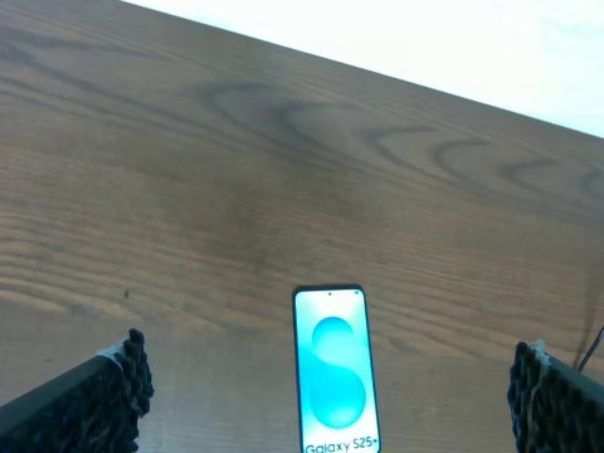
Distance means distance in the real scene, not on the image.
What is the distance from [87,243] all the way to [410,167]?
0.358 m

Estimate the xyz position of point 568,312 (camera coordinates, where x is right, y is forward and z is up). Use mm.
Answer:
(327, 475, -106)

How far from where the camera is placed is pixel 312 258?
429mm

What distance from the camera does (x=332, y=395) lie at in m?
0.380

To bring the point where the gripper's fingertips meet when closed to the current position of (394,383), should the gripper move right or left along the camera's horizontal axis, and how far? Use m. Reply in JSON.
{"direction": "right", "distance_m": 0.087}

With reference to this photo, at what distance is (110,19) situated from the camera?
47.4cm

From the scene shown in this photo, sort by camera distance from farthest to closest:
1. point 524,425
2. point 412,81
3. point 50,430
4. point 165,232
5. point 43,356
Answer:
point 412,81 > point 165,232 > point 43,356 > point 524,425 > point 50,430

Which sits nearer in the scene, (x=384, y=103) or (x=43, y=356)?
(x=43, y=356)

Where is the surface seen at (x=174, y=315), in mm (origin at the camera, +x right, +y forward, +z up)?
(-116, 383, -81)

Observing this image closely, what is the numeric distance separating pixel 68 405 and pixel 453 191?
48.6 centimetres

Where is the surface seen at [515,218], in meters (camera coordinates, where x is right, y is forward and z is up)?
(0.275, 0.505, 0.011)

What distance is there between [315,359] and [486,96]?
1.398 ft

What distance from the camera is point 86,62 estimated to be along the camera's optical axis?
0.450m

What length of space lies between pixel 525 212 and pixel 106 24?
0.552m

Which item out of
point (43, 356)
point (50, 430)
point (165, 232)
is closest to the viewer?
point (50, 430)

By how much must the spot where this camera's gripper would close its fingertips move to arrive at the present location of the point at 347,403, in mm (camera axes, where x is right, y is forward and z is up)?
(37, 286, -132)

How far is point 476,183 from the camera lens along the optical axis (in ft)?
1.676

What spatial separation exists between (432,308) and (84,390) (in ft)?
1.332

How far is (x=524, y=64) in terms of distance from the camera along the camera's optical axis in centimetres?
49.1

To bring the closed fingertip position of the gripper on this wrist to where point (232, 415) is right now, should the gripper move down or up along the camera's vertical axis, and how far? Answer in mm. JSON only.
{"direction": "down", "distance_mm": 133}

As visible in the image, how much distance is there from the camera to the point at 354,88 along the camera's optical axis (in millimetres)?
517

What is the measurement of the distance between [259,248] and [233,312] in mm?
69

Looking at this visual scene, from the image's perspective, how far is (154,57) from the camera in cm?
47.0

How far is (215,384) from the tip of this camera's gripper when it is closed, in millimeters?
307

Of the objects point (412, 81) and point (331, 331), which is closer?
point (331, 331)

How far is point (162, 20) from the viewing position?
0.488m
